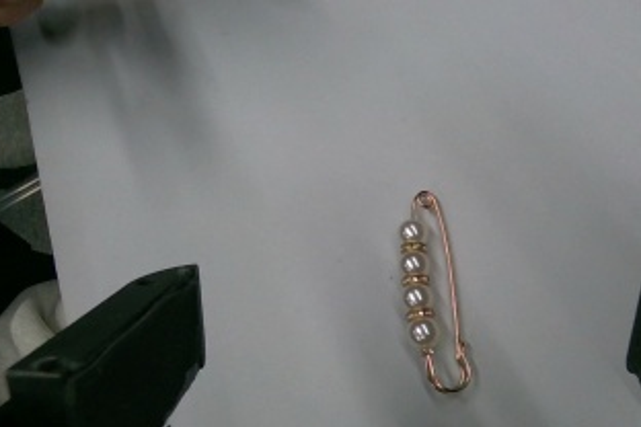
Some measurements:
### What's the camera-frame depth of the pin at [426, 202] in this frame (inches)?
7.0

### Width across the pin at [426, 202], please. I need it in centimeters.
2.0

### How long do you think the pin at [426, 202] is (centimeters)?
7.5

